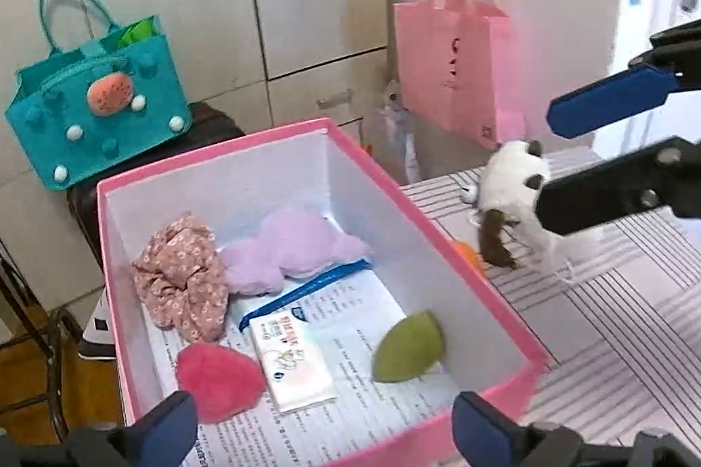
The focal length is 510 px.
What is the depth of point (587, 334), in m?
0.38
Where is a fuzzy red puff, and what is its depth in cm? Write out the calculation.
Position in the image: (220, 380)
Edges: (204, 343), (236, 414)
Size in the image = √((236 − 204)² + (414 − 343)²) = 78 px
Physical size ≈ 5.4 cm
Depth = focal length × physical size / size in the image = 510 × 5.4 / 78 = 35.3 cm
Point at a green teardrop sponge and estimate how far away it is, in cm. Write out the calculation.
Position in the image: (410, 353)
Edges: (371, 367), (443, 331)
Size in the image = √((443 − 371)² + (367 − 331)²) = 80 px
Physical size ≈ 5.6 cm
Depth = focal length × physical size / size in the image = 510 × 5.6 / 80 = 35.7 cm
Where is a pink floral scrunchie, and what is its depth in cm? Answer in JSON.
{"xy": [180, 284], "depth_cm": 37.4}
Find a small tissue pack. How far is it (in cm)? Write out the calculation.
Position in the image: (291, 362)
Edges: (263, 369), (320, 350)
Size in the image = √((320 − 263)² + (369 − 350)²) = 60 px
Physical size ≈ 4.2 cm
Depth = focal length × physical size / size in the image = 510 × 4.2 / 60 = 35.7 cm
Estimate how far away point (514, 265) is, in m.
0.44
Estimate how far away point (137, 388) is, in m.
0.26
